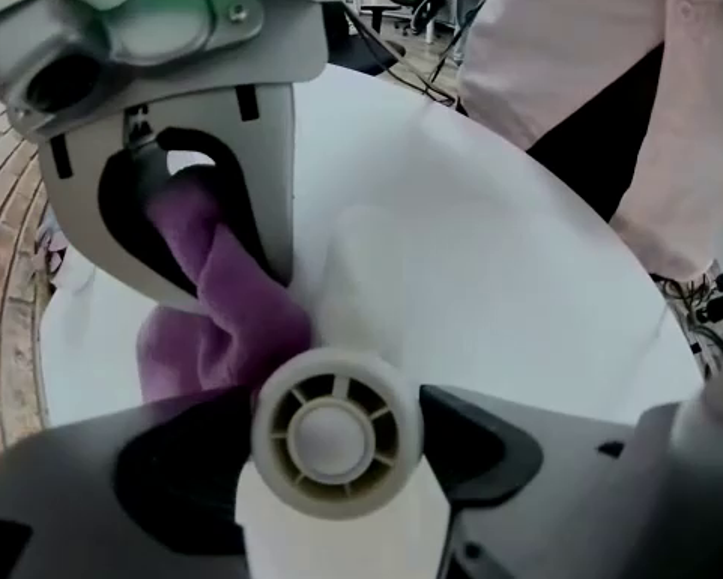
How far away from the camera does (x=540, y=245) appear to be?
13.5 cm

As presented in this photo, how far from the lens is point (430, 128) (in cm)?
17.0

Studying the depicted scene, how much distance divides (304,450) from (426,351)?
7.9cm

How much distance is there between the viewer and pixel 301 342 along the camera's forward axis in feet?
0.347

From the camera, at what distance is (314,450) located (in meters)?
0.083

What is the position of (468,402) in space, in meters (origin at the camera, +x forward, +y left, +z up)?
(0.079, -0.041, -0.043)

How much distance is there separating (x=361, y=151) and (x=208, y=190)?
0.440 feet

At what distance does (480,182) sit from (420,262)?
8.4 cm

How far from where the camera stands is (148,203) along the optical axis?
0.062 m

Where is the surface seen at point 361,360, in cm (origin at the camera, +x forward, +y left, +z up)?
(9.2, 0.0, -3.0)

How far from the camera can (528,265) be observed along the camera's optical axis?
13.2 centimetres

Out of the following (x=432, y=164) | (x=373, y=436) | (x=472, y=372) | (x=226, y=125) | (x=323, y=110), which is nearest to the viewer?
(x=226, y=125)

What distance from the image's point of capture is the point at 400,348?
0.405 feet

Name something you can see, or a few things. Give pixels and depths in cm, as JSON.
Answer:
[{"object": "white fan", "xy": [335, 430], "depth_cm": 8.6}]

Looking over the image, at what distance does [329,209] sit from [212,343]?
0.374 ft

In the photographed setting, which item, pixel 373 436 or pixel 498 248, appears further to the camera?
pixel 498 248

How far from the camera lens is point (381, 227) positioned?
145mm

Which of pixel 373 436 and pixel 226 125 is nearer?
pixel 226 125
